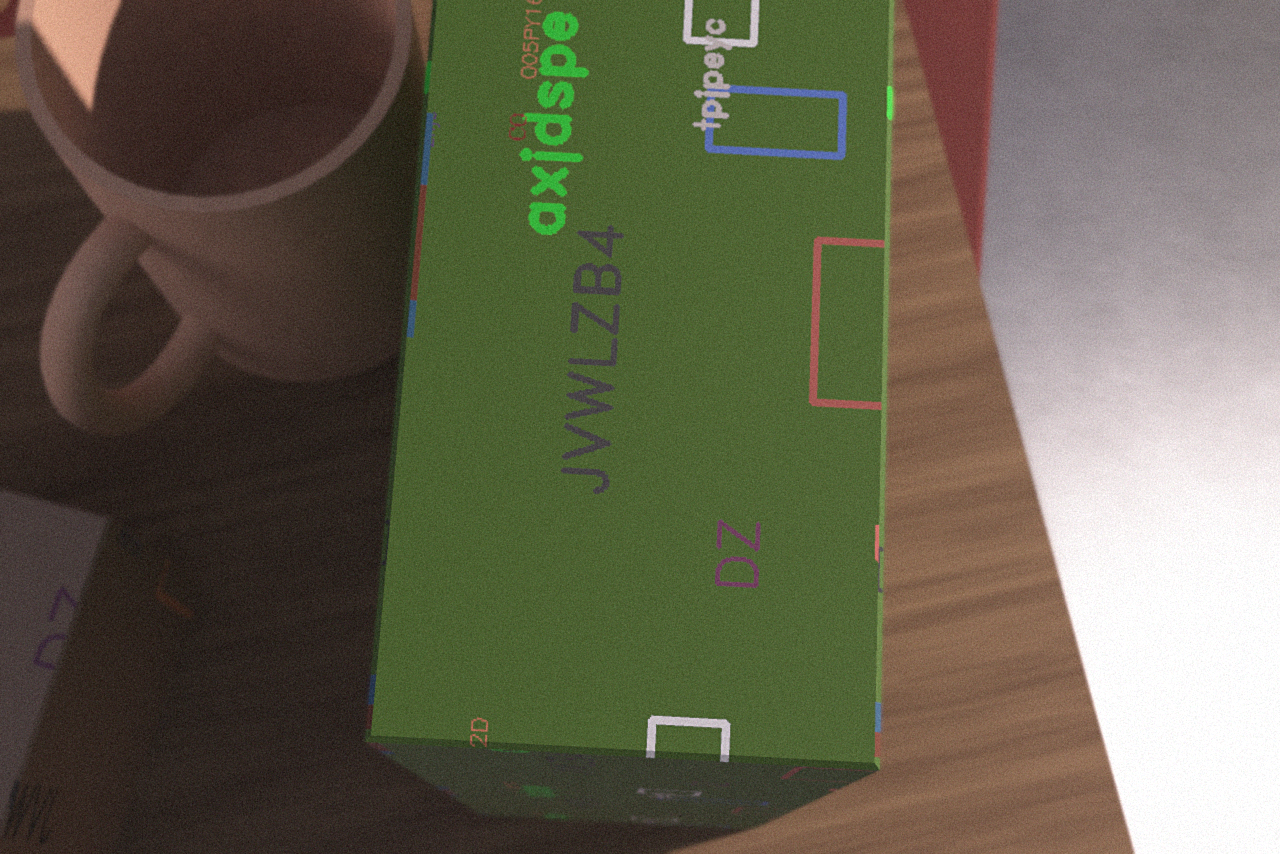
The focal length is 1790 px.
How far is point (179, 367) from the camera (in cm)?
41.0
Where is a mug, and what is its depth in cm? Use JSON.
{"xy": [228, 132], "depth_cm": 45.4}
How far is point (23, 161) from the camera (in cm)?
45.6
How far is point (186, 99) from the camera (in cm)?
42.7
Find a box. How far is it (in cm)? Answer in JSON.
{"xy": [642, 411], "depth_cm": 23.0}
